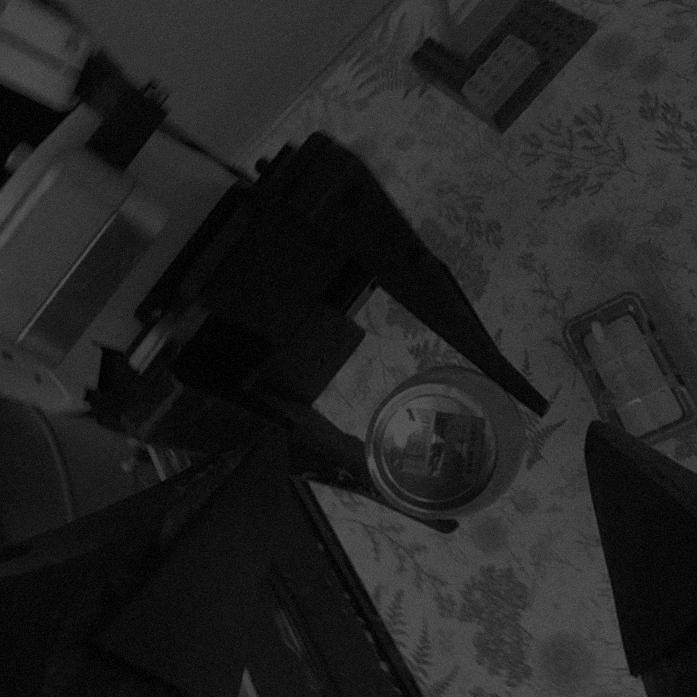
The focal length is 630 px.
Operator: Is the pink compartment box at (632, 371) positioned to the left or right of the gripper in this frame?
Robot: right
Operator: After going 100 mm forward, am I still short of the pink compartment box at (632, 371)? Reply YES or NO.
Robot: YES
